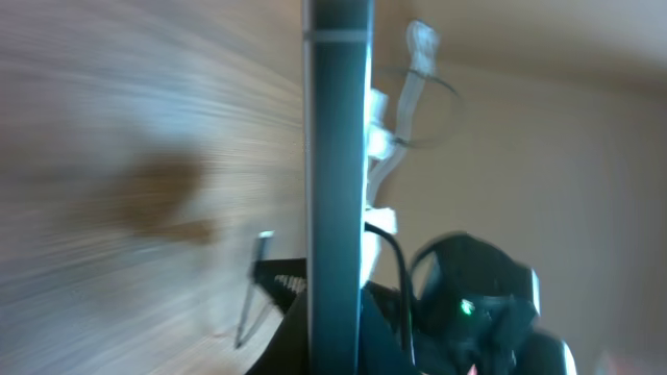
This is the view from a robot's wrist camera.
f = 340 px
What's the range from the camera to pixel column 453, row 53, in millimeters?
840 mm.
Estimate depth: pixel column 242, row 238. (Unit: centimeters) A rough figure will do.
35 cm.
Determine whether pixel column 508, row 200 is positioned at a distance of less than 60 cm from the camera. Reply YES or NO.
NO.
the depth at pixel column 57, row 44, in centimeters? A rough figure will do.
16 cm.
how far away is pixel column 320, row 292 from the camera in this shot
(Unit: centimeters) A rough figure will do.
6 cm.
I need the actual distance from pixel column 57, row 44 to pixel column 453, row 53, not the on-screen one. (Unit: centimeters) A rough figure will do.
85 cm.
